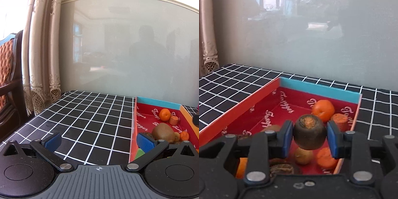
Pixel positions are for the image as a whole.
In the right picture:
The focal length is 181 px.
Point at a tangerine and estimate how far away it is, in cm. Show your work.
Position in the image: (323, 110)
Opposite edges: (315, 103), (332, 115)
Size in pixels = sqrt((332 - 315)^2 + (115 - 103)^2) = 21 px
True size: about 3.7 cm
Depth = focal length * true size / size in pixels = 181 * 3.7 / 21 = 31.9 cm
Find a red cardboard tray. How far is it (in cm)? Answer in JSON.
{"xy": [237, 111], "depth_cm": 25.7}
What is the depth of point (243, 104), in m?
0.271
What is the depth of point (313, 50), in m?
0.537
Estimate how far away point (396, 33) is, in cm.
43.0
